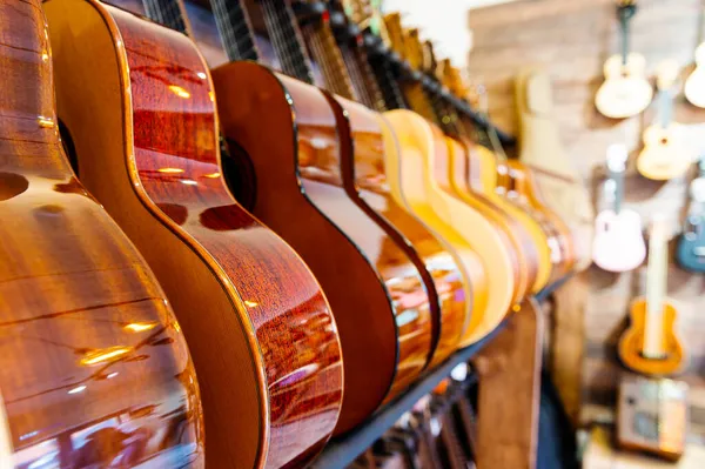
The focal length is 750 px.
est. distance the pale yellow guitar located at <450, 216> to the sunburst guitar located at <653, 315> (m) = 2.03
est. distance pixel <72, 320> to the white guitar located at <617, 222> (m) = 2.71
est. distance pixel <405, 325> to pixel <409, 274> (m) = 0.08
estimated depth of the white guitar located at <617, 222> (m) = 3.20
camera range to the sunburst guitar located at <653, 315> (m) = 3.15
